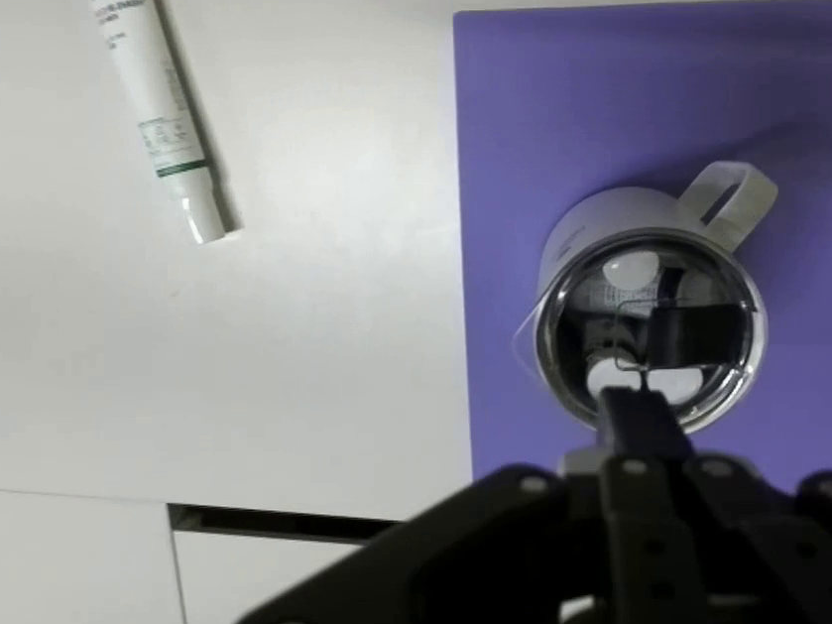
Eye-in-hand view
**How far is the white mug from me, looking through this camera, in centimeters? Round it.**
33 centimetres

